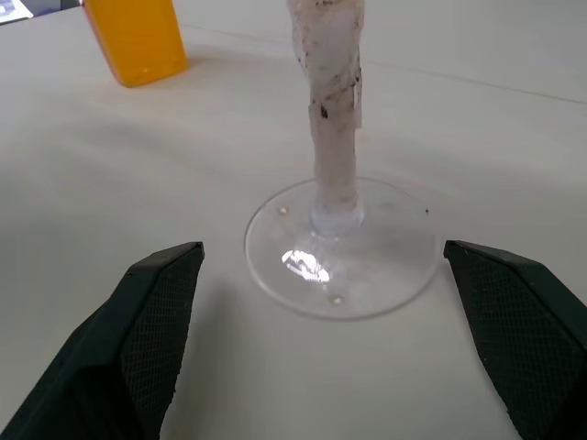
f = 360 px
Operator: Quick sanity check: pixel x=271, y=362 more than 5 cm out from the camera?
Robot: Yes.
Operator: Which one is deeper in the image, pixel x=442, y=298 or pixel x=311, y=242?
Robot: Pixel x=311, y=242.
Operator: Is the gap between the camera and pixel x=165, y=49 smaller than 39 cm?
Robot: Yes.
